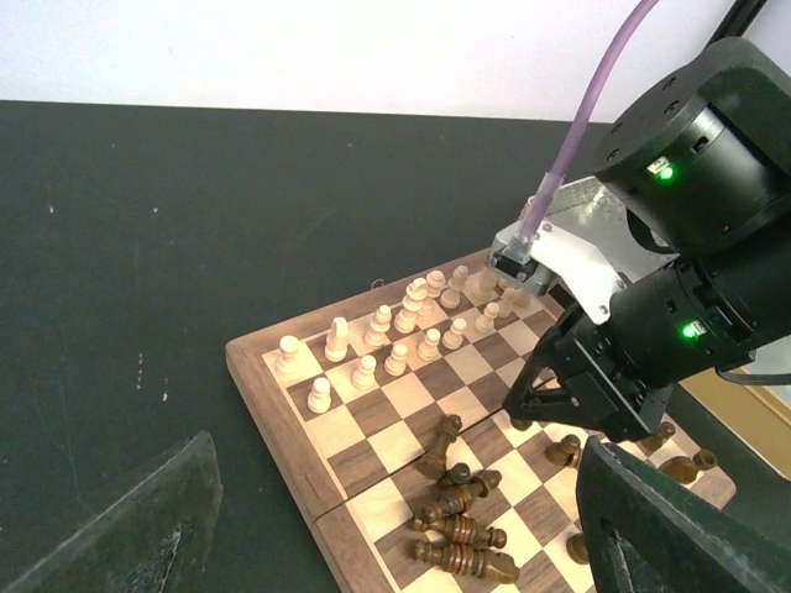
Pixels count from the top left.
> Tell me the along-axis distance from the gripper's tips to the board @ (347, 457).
Roughly 0.169 meters ahead of the tips.
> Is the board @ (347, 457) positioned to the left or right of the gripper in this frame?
Left, that's it.
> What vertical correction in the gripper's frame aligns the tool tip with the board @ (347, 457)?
The gripper should go 0.159 meters down.
